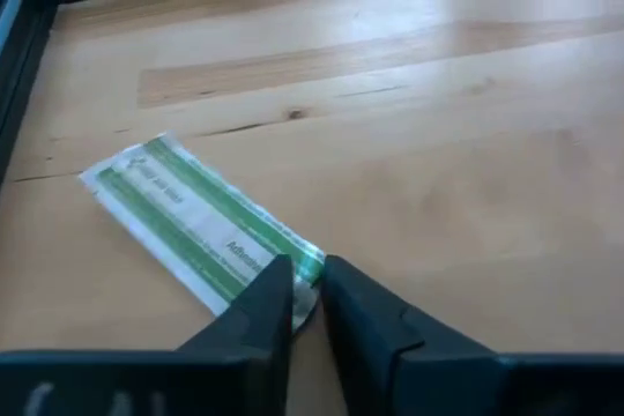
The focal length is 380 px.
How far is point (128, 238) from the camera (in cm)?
11.3
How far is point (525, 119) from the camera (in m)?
0.130
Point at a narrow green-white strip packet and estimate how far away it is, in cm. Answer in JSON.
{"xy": [209, 232], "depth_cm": 10.9}
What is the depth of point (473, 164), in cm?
12.3
